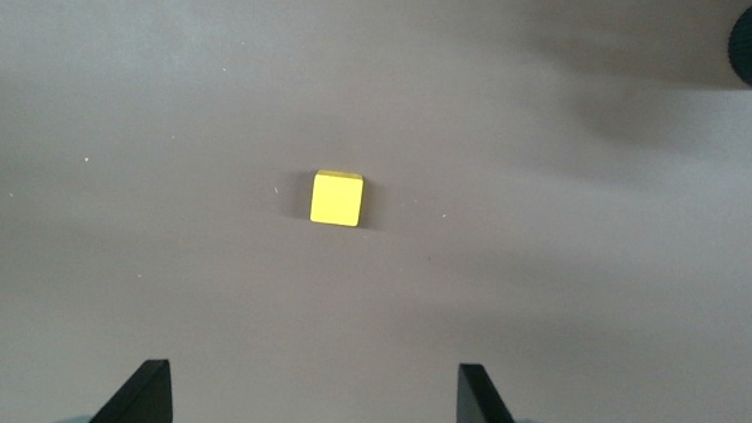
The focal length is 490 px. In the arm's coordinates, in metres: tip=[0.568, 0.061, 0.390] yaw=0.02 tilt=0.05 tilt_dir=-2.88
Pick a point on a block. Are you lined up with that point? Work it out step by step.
Block: pixel (337, 198)
Spot straight below the gripper: (352, 213)
Error right in the picture ≈ -0.016 m
Error up in the picture ≈ 0.015 m
Picture right, in the arm's axes = (cos(yaw), sin(yaw)) = (cos(0.02), sin(0.02)) = (1.000, 0.020)
Picture up, in the arm's axes = (-sin(yaw), cos(yaw)) = (-0.020, 1.000)
Move = error right × picture right + error up × picture up = -0.016 × (1.000, 0.020) + 0.015 × (-0.020, 1.000) = (-0.016, 0.015) m
Target = tip + move = (0.568, 0.061) + (-0.016, 0.015) = (0.552, 0.076) m
Distance to move = √((-0.016)² + 0.015²) = 0.022 m
Lined up (within 0.02 m)? 0.022 ≥ 0.02, so no
